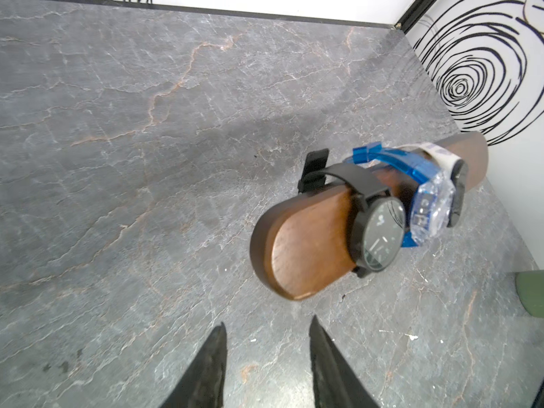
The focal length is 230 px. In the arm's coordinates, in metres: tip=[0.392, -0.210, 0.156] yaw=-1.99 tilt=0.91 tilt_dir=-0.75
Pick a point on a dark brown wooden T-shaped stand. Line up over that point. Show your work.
Dark brown wooden T-shaped stand: at (299, 251)
Going straight down, the gripper lands at: (209, 315)
Gap right in the image: about 0.015 m
Gap up in the image: about 0.033 m
Image right, in the arm's axes = (cos(yaw), sin(yaw)) = (cos(-1.99), sin(-1.99)) = (-0.407, -0.913)
Image up, in the arm's axes = (-sin(yaw), cos(yaw)) = (0.913, -0.407)
Move = gap right * image right + gap up * image up = 0.015 * (-0.407, -0.913) + 0.033 * (0.913, -0.407) = (0.024, -0.027) m
New position = tip + move = (0.392, -0.210) + (0.024, -0.027) = (0.416, -0.237) m
Distance to move = sqrt(0.024^2 + (-0.027)^2) = 0.036 m
Lined up to begin with (within 0.02 m)? 0.036 >= 0.02, so no
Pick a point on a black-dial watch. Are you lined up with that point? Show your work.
Black-dial watch: at (378, 223)
Going straight down, the gripper lands at: (209, 315)
Gap right in the image: about 0.059 m
Gap up in the image: about 0.048 m
Image right, in the arm's axes = (cos(yaw), sin(yaw)) = (cos(-1.99), sin(-1.99)) = (-0.407, -0.913)
Image up, in the arm's axes = (-sin(yaw), cos(yaw)) = (0.913, -0.407)
Move = gap right * image right + gap up * image up = 0.059 * (-0.407, -0.913) + 0.048 * (0.913, -0.407) = (0.020, -0.073) m
New position = tip + move = (0.392, -0.210) + (0.020, -0.073) = (0.412, -0.283) m
Distance to move = sqrt(0.020^2 + (-0.073)^2) = 0.076 m
Lined up (within 0.02 m)? 0.076 >= 0.02, so no
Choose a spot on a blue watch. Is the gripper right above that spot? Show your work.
Blue watch: at (435, 191)
Going straight down, the gripper lands at: (209, 315)
Gap right in the image: about 0.095 m
Gap up in the image: about 0.067 m
Image right, in the arm's axes = (cos(yaw), sin(yaw)) = (cos(-1.99), sin(-1.99)) = (-0.407, -0.913)
Image up, in the arm's axes = (-sin(yaw), cos(yaw)) = (0.913, -0.407)
Move = gap right * image right + gap up * image up = 0.095 * (-0.407, -0.913) + 0.067 * (0.913, -0.407) = (0.023, -0.114) m
New position = tip + move = (0.392, -0.210) + (0.023, -0.114) = (0.415, -0.324) m
Distance to move = sqrt(0.023^2 + (-0.114)^2) = 0.116 m
Lined up (within 0.02 m)? 0.116 >= 0.02, so no
